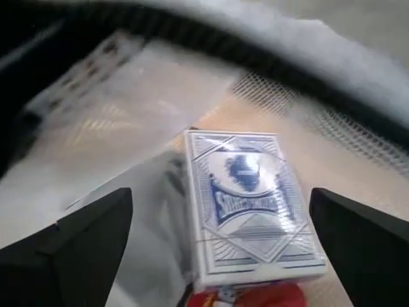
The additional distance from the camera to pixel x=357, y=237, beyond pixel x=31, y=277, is 32 mm.
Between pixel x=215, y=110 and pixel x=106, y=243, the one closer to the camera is pixel x=106, y=243.
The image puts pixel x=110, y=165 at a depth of 288 mm.
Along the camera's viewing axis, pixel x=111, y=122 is 319 mm out.
